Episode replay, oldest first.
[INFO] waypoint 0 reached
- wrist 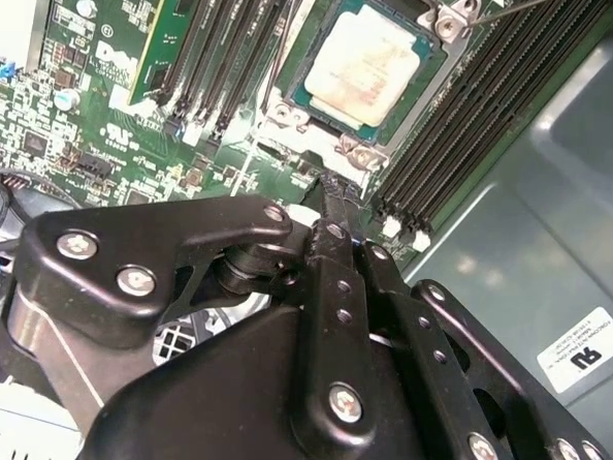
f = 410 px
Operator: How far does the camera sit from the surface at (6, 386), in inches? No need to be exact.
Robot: 8 inches
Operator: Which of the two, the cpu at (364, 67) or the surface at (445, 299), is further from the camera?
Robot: The cpu at (364, 67)
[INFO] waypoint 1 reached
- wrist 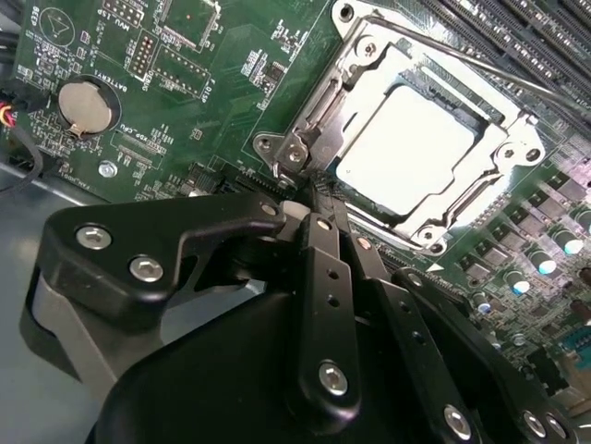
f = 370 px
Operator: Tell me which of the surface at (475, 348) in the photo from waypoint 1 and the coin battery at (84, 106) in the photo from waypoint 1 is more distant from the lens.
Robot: The coin battery at (84, 106) in the photo from waypoint 1
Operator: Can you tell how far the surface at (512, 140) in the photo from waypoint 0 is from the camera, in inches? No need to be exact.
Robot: 8 inches
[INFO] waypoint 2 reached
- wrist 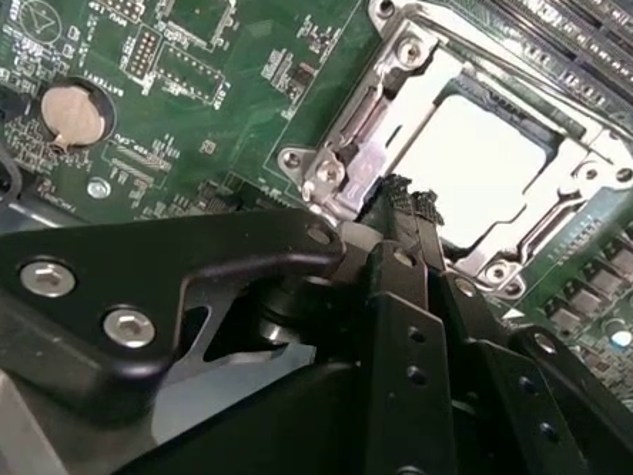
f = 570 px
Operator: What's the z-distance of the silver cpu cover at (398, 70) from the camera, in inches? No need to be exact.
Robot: 6 inches
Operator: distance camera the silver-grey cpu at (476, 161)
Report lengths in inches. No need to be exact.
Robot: 7 inches
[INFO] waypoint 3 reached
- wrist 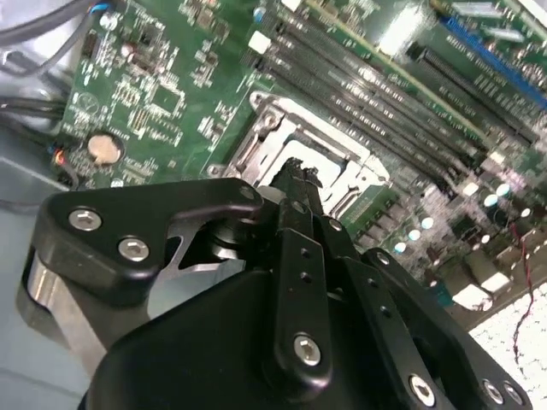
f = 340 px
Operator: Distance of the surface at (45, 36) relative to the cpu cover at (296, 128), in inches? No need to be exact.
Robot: 6 inches
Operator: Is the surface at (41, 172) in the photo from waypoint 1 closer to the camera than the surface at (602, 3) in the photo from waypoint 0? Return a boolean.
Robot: True
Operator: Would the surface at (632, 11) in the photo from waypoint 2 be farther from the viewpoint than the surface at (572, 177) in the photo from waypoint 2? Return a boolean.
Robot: False
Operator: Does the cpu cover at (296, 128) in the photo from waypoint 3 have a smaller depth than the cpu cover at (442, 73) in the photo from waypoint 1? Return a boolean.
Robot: False
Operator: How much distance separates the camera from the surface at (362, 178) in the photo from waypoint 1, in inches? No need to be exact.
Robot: 6 inches
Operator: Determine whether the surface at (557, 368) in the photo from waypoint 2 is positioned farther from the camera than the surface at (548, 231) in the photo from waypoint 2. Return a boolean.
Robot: False
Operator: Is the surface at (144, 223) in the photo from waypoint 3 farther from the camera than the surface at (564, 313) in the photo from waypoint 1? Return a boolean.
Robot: False
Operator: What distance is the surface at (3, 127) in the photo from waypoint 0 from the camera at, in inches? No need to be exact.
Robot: 8 inches
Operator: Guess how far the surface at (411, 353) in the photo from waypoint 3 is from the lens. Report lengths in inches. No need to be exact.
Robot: 3 inches
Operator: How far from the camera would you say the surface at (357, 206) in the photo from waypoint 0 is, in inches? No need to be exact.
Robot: 6 inches
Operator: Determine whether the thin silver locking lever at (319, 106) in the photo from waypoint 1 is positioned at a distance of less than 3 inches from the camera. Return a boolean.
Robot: False
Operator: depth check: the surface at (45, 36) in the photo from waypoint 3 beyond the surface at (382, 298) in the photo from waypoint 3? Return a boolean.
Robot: True
